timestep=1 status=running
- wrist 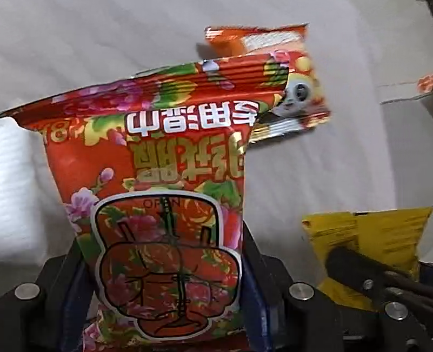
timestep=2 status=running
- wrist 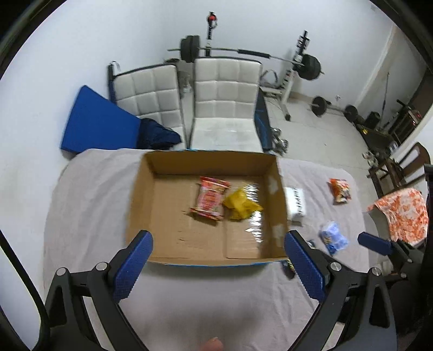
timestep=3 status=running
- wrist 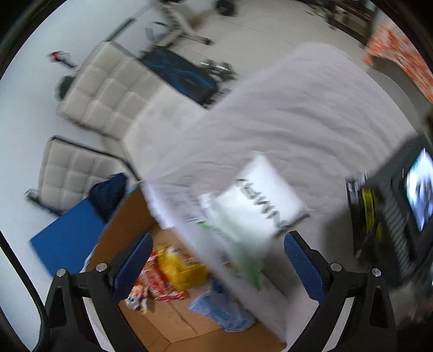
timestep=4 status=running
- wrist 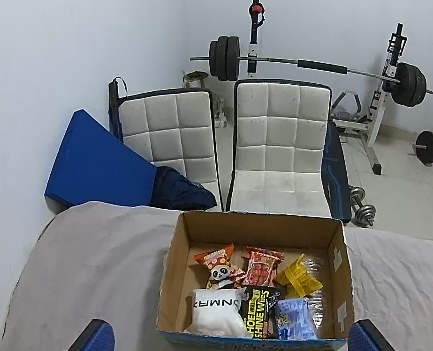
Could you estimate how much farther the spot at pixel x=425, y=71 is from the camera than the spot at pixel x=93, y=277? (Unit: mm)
1212 millimeters
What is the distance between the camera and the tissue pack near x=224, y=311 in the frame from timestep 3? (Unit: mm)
203 millimeters
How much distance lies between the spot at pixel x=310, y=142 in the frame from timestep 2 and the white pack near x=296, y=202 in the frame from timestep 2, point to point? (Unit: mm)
1522 millimeters
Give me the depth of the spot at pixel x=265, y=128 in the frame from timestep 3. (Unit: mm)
244 millimeters
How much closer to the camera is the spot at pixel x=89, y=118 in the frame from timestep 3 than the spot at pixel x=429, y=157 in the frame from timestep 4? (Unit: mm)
1380 millimeters
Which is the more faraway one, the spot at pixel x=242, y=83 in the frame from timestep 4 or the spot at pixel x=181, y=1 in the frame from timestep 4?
the spot at pixel x=181, y=1 in the frame from timestep 4
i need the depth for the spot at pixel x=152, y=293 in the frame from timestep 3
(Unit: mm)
288 millimeters
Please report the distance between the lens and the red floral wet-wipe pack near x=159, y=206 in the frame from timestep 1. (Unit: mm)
85 millimeters
